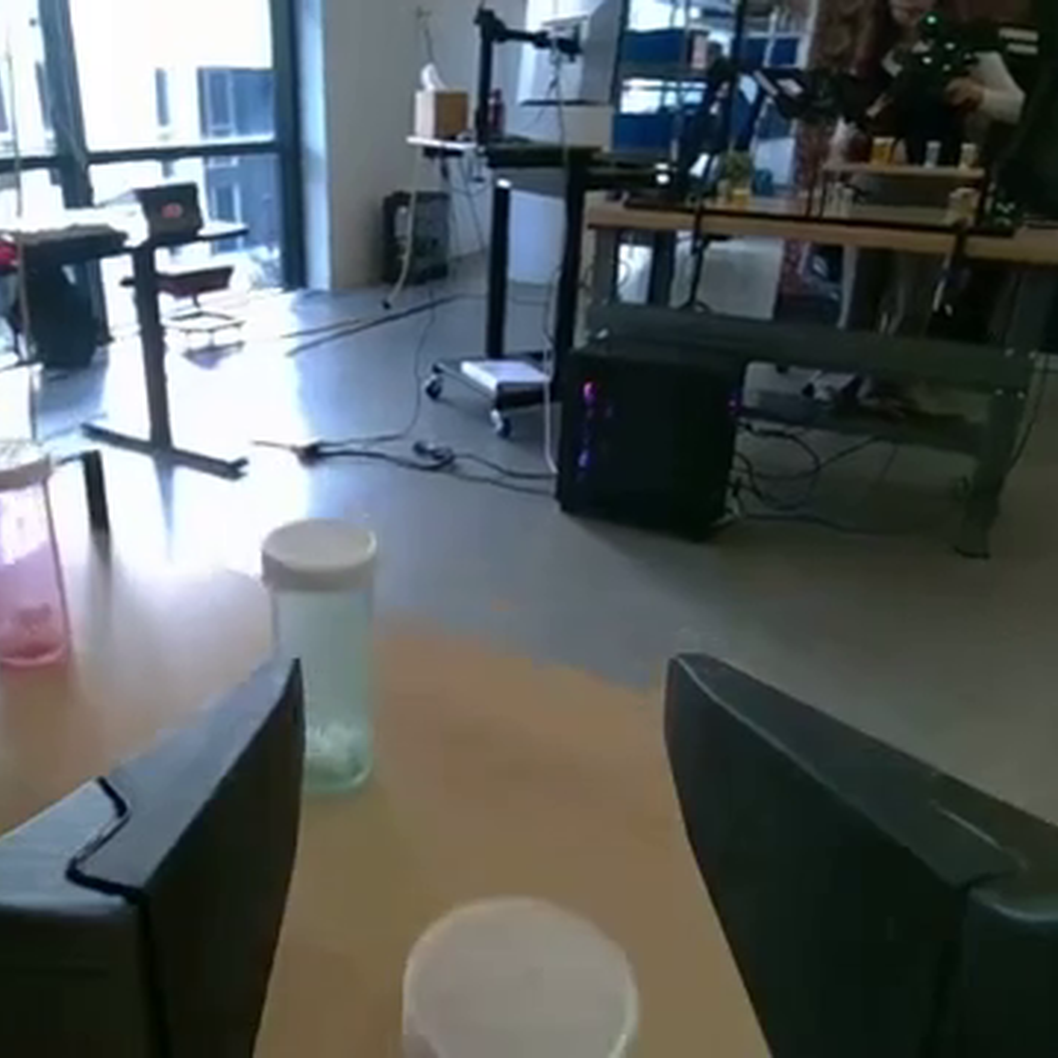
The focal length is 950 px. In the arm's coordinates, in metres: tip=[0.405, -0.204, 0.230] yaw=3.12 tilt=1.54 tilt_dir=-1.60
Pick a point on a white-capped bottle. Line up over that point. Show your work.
White-capped bottle: at (515, 974)
Going straight down, the gripper lands at: (496, 892)
Error right in the picture ≈ 0.001 m
Error up in the picture ≈ -0.013 m
Picture right, in the arm's axes = (cos(yaw), sin(yaw)) = (cos(3.12), sin(3.12)) = (-1.000, 0.022)
Picture up, in the arm's axes = (-sin(yaw), cos(yaw)) = (-0.022, -1.000)
Move = error right * picture right + error up * picture up = 0.001 * (-1.000, 0.022) + (-0.013) * (-0.022, -1.000) = (-0.001, 0.013) m
Goal = tip + move = (0.405, -0.204) + (-0.001, 0.013) = (0.404, -0.191) m
Length of the move = sqrt((-0.001)^2 + 0.013^2) = 0.013 m
Lined up before moving (within 0.02 m)? 0.013 < 0.02, so yes
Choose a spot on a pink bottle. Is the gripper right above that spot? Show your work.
Pink bottle: at (16, 551)
Going straight down, the gripper lands at: (496, 892)
Error right in the picture ≈ -0.122 m
Error up in the picture ≈ 0.152 m
Picture right, in the arm's axes = (cos(yaw), sin(yaw)) = (cos(3.12), sin(3.12)) = (-1.000, 0.022)
Picture up, in the arm's axes = (-sin(yaw), cos(yaw)) = (-0.022, -1.000)
Move = error right * picture right + error up * picture up = -0.122 * (-1.000, 0.022) + 0.152 * (-0.022, -1.000) = (0.119, -0.155) m
Goal = tip + move = (0.405, -0.204) + (0.119, -0.155) = (0.524, -0.359) m
Length of the move = sqrt(0.119^2 + (-0.155)^2) = 0.195 m
Lined up (within 0.02 m)? 0.195 >= 0.02, so no
